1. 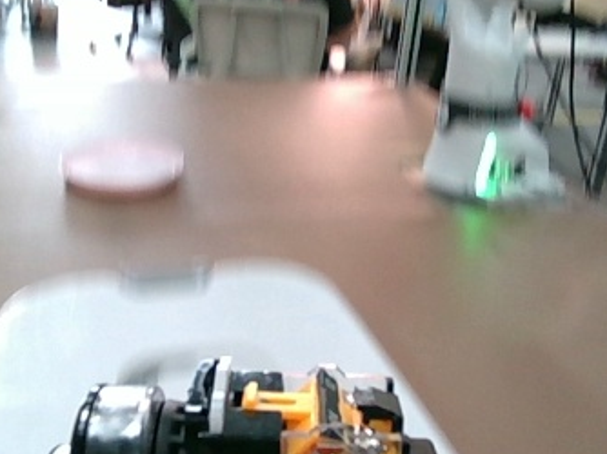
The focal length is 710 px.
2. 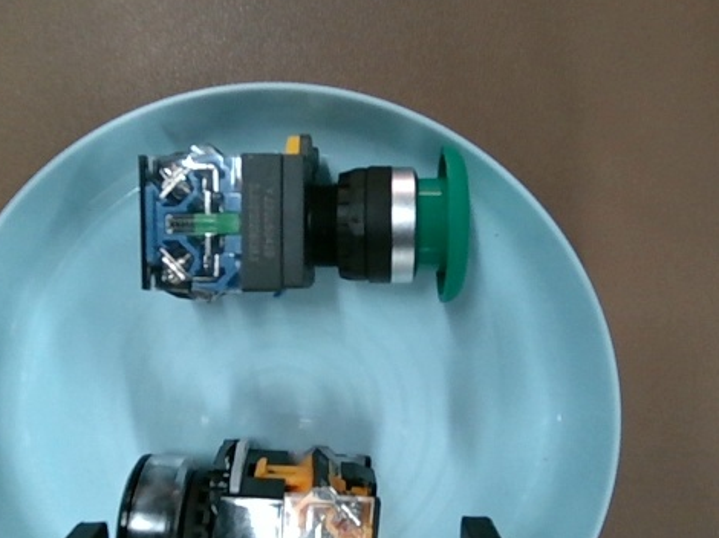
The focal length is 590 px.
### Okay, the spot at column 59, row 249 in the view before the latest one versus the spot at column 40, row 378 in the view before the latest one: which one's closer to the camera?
The spot at column 40, row 378 in the view before the latest one

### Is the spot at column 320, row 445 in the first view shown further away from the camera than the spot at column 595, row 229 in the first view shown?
No

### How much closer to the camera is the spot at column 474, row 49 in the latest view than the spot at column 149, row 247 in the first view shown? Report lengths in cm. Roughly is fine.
70 cm

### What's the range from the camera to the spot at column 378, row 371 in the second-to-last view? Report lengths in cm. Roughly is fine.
42 cm

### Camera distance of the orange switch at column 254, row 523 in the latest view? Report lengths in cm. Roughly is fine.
15 cm

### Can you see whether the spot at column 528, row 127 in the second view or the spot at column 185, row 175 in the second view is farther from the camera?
The spot at column 528, row 127 in the second view

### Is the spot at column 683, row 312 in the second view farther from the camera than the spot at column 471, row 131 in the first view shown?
No

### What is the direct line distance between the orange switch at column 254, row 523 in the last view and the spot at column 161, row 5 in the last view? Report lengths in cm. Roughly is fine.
14 cm

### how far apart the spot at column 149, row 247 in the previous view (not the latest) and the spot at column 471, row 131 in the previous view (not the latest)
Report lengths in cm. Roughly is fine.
51 cm

